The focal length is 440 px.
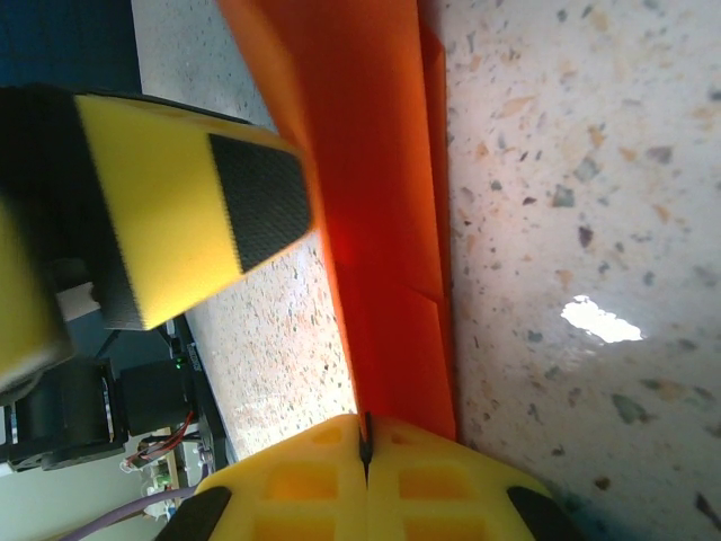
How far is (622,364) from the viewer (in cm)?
5.2

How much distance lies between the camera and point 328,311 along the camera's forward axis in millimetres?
127

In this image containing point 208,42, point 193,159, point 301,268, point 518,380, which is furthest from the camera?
point 208,42

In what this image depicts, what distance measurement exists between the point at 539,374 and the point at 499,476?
0.65 inches

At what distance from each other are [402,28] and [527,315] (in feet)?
0.16

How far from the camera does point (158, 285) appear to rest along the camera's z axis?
10.5 centimetres

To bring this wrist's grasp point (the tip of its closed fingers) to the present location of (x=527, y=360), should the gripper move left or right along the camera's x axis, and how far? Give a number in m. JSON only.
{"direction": "right", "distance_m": 0.023}

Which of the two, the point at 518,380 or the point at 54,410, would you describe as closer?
the point at 518,380

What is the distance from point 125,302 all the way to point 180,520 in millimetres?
71

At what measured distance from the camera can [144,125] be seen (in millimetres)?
90

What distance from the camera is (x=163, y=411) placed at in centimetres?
39.5

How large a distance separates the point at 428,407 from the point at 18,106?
0.355 feet

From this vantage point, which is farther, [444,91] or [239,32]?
[239,32]

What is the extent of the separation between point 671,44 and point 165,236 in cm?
9.3

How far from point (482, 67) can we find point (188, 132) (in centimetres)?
5.8

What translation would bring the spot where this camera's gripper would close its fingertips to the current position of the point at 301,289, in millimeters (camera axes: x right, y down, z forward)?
(-21, -30, 51)

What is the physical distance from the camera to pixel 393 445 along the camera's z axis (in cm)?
7.6

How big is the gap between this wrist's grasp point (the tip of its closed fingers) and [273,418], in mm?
124

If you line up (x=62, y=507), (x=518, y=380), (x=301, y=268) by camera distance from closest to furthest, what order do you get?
(x=518, y=380) → (x=301, y=268) → (x=62, y=507)

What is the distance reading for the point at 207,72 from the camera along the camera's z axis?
21.7 cm

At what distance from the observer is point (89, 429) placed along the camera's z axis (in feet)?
1.16

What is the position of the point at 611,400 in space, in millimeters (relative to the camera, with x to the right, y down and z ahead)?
(31, 15, 54)

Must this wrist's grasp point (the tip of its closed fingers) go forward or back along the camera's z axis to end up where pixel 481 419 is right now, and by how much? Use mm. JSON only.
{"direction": "back", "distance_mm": 17}

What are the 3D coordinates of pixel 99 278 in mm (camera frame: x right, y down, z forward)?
(-66, 1, 110)

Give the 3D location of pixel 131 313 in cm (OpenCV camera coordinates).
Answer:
(-5.9, 1.0, 11.2)

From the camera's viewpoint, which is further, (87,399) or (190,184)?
(87,399)

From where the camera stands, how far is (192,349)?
431mm
